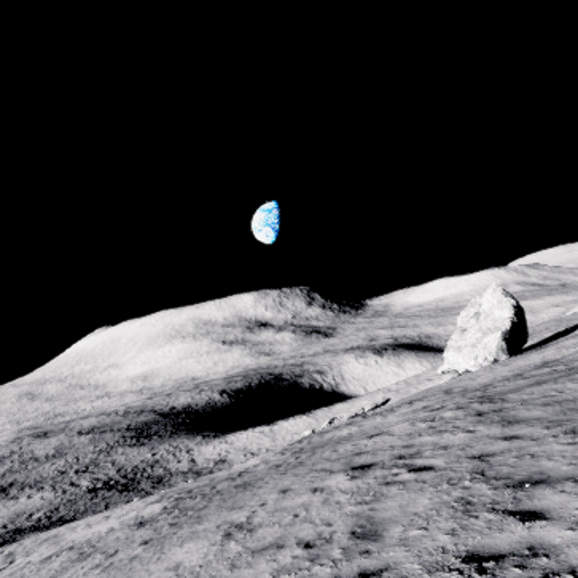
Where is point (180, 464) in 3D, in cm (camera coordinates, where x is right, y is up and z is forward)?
(-1252, -2119, 7134)

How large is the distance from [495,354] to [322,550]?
3064cm

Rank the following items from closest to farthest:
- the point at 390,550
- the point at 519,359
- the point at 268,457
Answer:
the point at 390,550
the point at 268,457
the point at 519,359

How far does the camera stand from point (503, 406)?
13.3 meters

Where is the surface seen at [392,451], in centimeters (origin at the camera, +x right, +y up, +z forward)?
(264, -386, 1289)

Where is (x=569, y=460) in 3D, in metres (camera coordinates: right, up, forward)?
(4.34, -2.62, 7.73)

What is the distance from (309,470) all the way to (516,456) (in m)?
6.70

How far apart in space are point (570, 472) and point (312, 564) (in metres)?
3.78

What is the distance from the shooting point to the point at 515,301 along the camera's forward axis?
3767 centimetres

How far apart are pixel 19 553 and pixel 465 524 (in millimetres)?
21205

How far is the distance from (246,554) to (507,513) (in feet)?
13.7

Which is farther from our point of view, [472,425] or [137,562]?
[472,425]

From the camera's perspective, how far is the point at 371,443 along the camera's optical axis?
606 inches

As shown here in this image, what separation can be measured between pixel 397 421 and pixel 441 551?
15.7 meters

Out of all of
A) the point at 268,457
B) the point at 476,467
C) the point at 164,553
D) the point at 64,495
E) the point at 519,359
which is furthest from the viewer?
the point at 64,495

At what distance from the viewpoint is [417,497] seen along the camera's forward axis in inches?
334

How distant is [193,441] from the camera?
84.4 meters

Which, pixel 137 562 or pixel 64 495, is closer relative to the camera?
pixel 137 562

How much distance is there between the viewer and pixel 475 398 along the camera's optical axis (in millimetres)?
16913

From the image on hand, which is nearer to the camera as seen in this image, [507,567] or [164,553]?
[507,567]

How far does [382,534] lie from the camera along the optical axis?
748 centimetres

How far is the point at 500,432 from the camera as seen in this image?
10836 millimetres

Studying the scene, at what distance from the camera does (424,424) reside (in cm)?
1498
